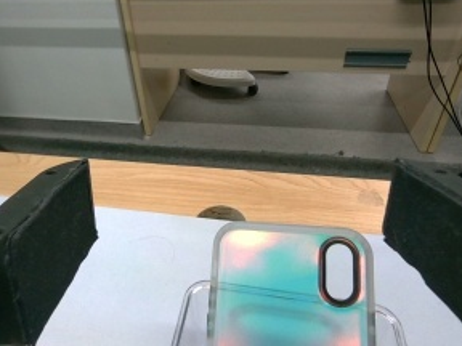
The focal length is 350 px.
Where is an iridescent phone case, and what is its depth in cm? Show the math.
Pixel: (275, 308)
Edge pixels: (212, 284), (371, 284)
Size in pixels = 371 − 212 = 159 px
Actual size ≈ 7.4 cm
Depth = focal length × actual size ÷ size in pixels = 350 × 7.4 ÷ 159 = 16.3 cm
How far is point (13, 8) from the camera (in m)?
1.334
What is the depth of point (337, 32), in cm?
119.5
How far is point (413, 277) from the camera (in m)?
0.255
